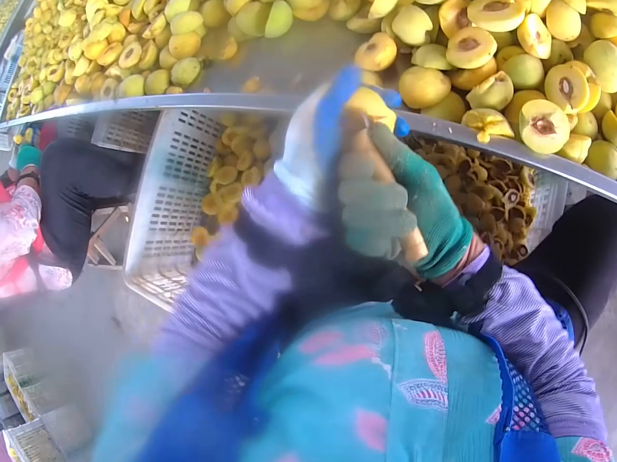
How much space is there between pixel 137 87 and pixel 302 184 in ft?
1.468

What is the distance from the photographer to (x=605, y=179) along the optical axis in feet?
0.865

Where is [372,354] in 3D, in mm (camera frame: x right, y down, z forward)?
(48, 93, 225)

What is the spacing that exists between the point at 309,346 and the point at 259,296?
2.88 inches

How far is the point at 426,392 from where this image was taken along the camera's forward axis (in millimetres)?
196

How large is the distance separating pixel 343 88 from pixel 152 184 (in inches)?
24.35

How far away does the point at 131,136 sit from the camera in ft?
3.082

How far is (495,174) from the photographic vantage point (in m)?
0.532

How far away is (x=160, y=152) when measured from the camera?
70.8cm

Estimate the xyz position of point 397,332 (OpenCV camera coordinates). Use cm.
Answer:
(7.2, 8.2, 24.5)

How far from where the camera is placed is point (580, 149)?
0.266 meters

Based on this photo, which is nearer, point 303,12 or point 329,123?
point 329,123

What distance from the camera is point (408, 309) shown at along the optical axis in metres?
0.462

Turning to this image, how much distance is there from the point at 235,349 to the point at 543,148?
0.363 m

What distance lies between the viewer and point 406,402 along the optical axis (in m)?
0.191

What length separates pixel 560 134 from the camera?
0.249 m

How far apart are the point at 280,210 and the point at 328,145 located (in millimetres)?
66

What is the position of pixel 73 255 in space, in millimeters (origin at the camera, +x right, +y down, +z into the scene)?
(-665, 52, 728)

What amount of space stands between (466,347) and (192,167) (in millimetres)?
802
